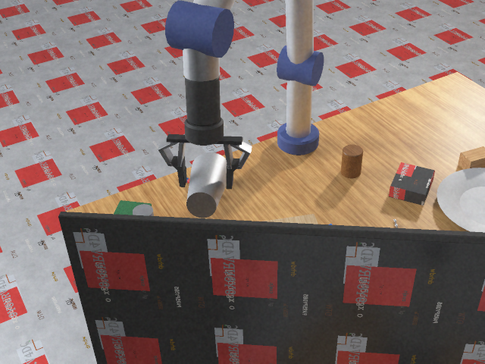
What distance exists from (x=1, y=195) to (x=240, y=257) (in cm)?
194.5

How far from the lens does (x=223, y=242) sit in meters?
0.698

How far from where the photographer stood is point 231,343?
31.55 inches

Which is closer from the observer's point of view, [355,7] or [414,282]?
[414,282]

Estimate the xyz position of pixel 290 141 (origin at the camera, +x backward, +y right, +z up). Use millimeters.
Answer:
(-1449, 103, 87)

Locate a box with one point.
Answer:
[411, 183]

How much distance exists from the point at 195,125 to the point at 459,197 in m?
0.599

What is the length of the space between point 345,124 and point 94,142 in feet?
4.613

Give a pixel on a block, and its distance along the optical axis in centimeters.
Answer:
(472, 158), 139.0 centimeters

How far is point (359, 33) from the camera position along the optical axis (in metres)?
3.356

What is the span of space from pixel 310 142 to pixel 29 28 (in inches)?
98.41

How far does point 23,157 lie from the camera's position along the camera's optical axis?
262.5 cm

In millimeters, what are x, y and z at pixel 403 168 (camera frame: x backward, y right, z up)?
(-1376, 328, 27)

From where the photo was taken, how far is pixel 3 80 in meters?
3.092

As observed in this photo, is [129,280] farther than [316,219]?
No

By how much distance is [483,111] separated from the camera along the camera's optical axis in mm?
1583

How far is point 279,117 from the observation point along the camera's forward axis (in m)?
2.792

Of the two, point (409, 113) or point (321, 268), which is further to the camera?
point (409, 113)

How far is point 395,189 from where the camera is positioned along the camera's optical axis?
4.372 ft
